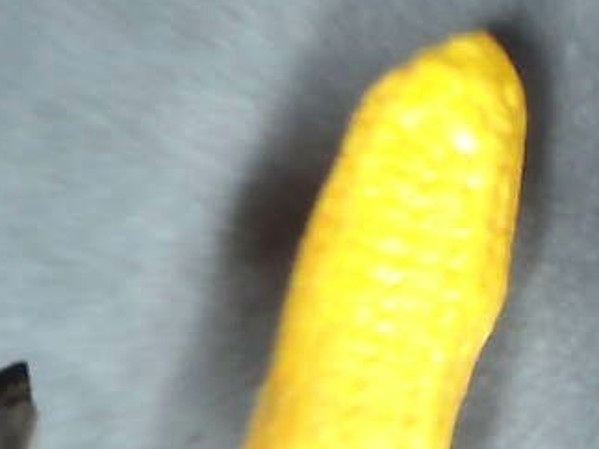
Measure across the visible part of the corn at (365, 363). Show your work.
Physical size ≈ 3.5 cm
Endpoints: (276, 334), (464, 396)
Size in the image = √((464 − 276)² + (396 − 334)²) = 198 px
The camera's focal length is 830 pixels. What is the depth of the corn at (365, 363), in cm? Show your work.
Depth = focal length × physical size ÷ size in the image = 830 × 3.5 ÷ 198 = 14.7 cm
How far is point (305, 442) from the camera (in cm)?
14.2
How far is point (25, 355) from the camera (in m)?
0.179
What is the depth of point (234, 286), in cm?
17.5
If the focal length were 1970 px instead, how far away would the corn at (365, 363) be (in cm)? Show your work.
Depth = focal length × physical size ÷ size in the image = 1970 × 3.5 ÷ 198 = 34.8 cm
